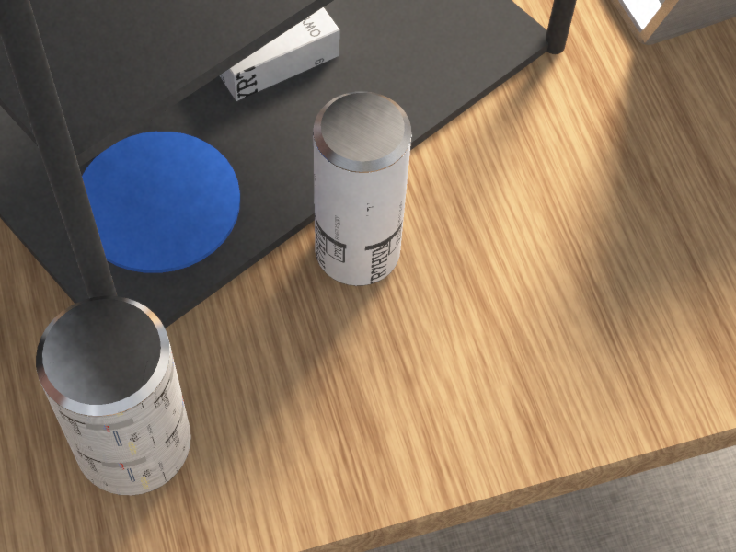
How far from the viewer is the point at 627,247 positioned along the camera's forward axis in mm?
822

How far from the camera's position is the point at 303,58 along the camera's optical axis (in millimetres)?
859

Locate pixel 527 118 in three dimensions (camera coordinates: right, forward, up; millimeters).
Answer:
(107, 869, 105)

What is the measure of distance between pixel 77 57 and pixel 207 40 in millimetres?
63

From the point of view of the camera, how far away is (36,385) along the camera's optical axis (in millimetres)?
765

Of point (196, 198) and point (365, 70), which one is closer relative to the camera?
point (196, 198)

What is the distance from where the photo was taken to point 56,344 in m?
0.644

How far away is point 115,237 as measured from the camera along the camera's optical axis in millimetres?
801

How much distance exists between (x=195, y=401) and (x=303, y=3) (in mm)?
249

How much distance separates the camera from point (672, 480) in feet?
5.495

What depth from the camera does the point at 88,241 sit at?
0.643 metres

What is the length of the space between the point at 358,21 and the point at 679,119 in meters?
0.227

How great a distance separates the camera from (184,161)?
0.830 metres

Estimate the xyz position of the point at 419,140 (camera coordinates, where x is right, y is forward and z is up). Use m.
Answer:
(0.033, 0.852, 0.089)

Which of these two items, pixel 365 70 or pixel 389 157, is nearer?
pixel 389 157

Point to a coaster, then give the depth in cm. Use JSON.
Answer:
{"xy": [161, 201], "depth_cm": 81.5}

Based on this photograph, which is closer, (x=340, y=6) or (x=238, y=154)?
(x=238, y=154)

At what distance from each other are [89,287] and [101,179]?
154 mm
